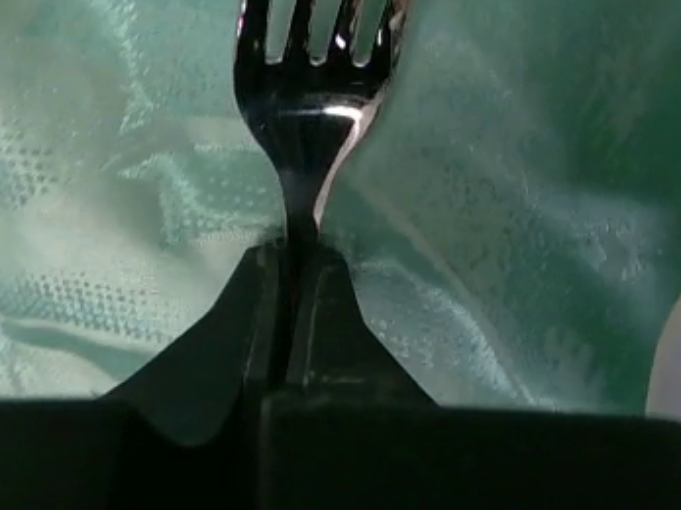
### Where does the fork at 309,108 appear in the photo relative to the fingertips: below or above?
Above.

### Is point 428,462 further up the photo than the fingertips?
No.

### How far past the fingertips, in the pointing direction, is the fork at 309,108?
0.8 cm.

